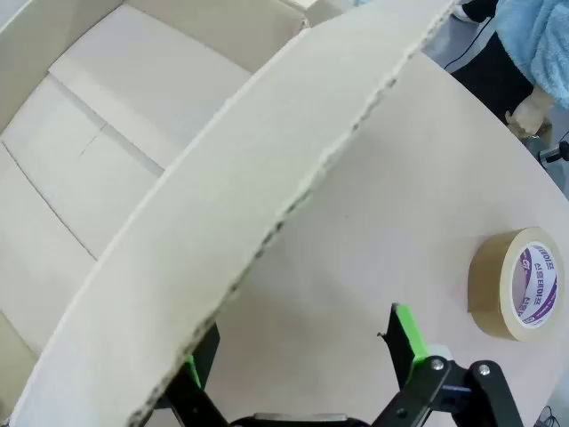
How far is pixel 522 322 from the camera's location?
22.0cm

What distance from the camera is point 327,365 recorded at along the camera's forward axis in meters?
0.245

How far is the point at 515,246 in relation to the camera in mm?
230

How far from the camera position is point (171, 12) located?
255mm

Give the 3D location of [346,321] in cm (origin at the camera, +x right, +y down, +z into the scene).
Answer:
(5.1, 8.4, 25.3)

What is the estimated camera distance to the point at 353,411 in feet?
0.785

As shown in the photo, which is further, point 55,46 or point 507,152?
point 507,152

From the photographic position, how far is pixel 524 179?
29.5cm

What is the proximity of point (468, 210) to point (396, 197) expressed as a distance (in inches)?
3.30

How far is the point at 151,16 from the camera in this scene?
10.95 inches

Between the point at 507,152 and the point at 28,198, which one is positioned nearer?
the point at 28,198

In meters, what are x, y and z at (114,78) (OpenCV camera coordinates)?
(-0.171, -0.143, 0.264)

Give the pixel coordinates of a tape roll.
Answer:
(516, 284)

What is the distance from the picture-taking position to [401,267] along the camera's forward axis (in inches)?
10.45

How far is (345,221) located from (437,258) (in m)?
0.097

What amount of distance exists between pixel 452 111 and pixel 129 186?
33.1 cm

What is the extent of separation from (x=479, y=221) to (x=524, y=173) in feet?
0.342

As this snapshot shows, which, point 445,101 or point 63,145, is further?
point 445,101
